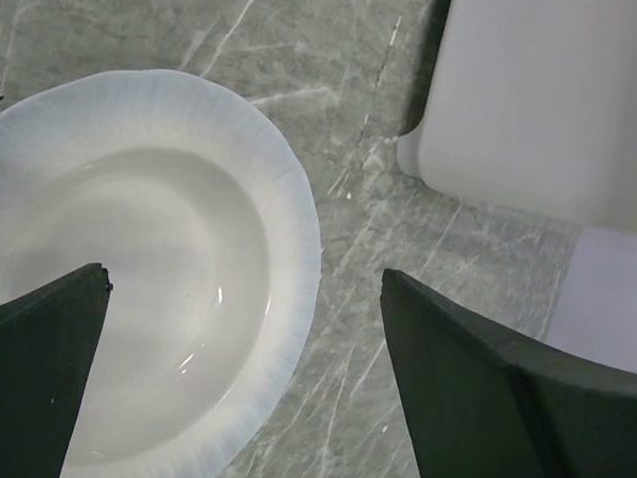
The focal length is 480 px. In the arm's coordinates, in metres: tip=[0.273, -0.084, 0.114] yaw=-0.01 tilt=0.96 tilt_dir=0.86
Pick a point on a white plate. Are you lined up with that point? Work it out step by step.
White plate: pixel (154, 175)
Spot straight below the gripper: (102, 223)
Offset right in the image ~ 0.025 m
Offset up in the image ~ 0.022 m
Image right, in the arm's axes = (cos(yaw), sin(yaw)) = (cos(-0.01), sin(-0.01)) = (1.000, -0.010)
Image up, in the arm's axes = (-sin(yaw), cos(yaw)) = (0.010, 1.000)
Move = offset right * image right + offset up * image up = 0.025 * (1.000, -0.010) + 0.022 * (0.010, 1.000) = (0.025, 0.022) m
Goal = tip + move = (0.273, -0.084) + (0.025, 0.022) = (0.298, -0.062) m
Distance to move = sqrt(0.025**2 + 0.022**2) = 0.033 m
Lined up (within 0.02 m)? 0.033 >= 0.02, so no
